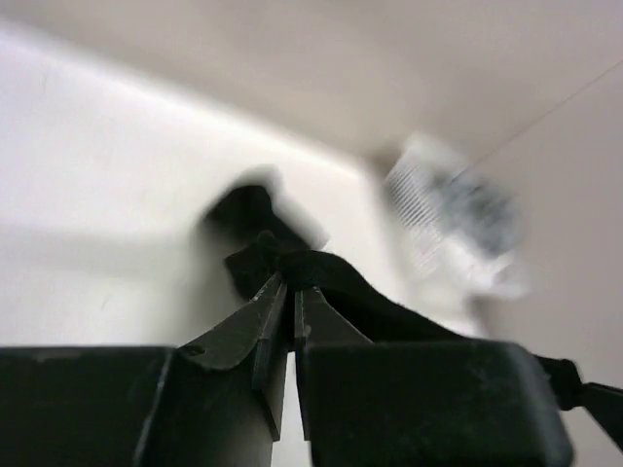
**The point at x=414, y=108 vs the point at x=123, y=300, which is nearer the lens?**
point at x=123, y=300

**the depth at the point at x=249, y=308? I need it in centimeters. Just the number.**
10.4

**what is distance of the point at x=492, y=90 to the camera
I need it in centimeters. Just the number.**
72.9

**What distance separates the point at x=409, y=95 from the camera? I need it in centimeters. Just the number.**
72.1

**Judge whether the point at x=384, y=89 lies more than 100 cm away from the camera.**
No.

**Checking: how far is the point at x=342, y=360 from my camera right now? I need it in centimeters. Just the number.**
3.3

